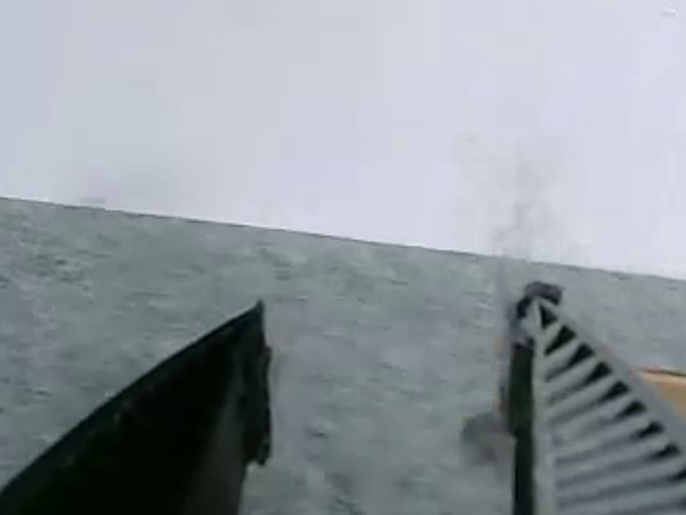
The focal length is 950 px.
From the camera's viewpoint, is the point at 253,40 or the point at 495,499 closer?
the point at 495,499

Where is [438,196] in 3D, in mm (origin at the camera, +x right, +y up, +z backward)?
(52, 33, -511)

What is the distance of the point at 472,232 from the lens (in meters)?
0.528

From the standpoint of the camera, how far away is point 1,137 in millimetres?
436

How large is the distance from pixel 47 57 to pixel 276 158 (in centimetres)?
12.1

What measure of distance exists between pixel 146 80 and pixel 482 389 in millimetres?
209

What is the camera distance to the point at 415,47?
46.5cm

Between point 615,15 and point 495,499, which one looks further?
point 615,15

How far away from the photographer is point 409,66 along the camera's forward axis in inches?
18.46

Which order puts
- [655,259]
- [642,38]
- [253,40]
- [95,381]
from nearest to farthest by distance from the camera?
1. [95,381]
2. [253,40]
3. [642,38]
4. [655,259]

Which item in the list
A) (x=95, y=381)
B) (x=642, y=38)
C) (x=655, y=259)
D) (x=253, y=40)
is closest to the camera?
(x=95, y=381)

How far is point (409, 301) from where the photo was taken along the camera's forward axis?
46.6 cm

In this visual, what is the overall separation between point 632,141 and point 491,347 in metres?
0.160

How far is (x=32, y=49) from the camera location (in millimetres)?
420

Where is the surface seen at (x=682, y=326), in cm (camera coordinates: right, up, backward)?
(18.4, -3.7, -52.2)

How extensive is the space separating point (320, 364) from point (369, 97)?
0.148 meters

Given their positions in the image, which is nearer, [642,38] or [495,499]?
[495,499]

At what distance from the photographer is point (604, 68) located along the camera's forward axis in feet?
1.631

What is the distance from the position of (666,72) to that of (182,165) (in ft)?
0.858

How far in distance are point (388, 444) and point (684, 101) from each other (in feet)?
0.916

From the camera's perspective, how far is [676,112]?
52.1 centimetres

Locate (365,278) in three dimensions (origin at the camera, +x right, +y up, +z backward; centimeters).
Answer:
(1.1, -1.0, -47.3)

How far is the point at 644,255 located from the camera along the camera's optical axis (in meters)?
0.566
